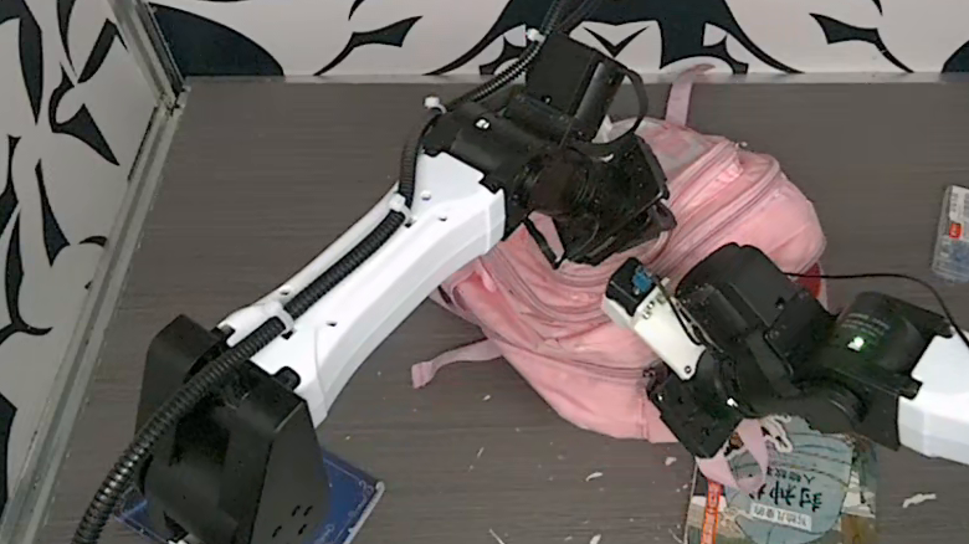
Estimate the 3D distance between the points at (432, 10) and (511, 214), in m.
0.668
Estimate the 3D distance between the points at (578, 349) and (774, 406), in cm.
20.3
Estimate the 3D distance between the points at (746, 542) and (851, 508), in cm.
10.5
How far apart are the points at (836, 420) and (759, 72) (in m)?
0.787
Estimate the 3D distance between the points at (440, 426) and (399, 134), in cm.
44.9
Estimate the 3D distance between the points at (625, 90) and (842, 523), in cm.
47.2
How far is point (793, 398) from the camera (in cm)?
57.7
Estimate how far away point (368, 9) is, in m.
1.206
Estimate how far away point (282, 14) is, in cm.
120.9
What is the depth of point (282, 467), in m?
0.476
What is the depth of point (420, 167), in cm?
58.5
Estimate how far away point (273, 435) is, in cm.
45.6
